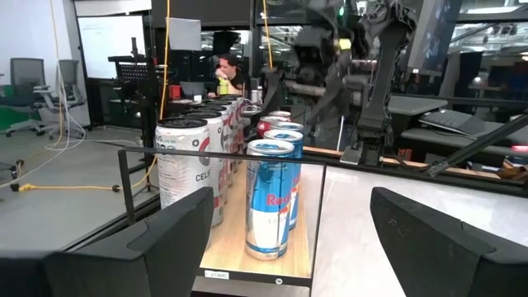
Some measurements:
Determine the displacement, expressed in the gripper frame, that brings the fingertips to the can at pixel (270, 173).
Left: 0.7 cm, down: 6.2 cm and forward: 15.9 cm

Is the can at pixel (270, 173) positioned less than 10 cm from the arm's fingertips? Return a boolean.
False

